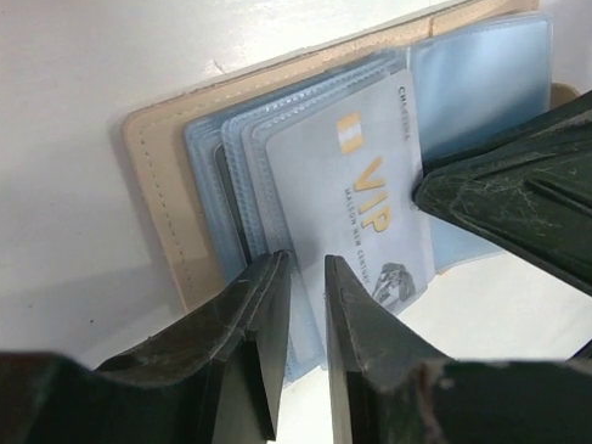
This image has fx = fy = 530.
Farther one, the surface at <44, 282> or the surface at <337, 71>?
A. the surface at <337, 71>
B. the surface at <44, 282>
A
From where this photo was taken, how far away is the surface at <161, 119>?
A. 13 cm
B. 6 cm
A
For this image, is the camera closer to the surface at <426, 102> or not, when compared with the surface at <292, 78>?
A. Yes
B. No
B
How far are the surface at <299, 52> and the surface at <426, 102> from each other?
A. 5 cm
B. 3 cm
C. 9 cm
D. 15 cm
A
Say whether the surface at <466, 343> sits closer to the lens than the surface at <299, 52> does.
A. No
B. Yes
A
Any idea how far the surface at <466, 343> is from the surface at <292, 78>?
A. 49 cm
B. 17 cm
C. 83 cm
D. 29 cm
B
